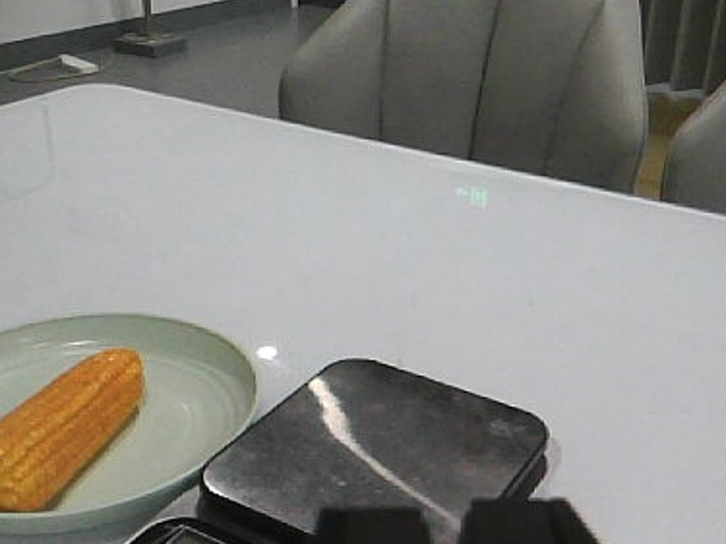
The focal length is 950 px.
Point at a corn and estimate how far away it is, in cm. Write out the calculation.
Pixel: (24, 461)
Edge pixels: (24, 402), (85, 464)
Apparent span = √((85 − 24)² + (464 − 402)²) = 87 px
Actual span ≈ 4.4 cm
Distance = focal length × actual span / apparent span = 950 × 4.4 / 87 = 48.0 cm
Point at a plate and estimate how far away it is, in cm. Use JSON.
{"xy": [200, 399], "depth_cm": 56.2}
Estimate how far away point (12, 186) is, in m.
0.87
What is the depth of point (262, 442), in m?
0.48
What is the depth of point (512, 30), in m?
1.23
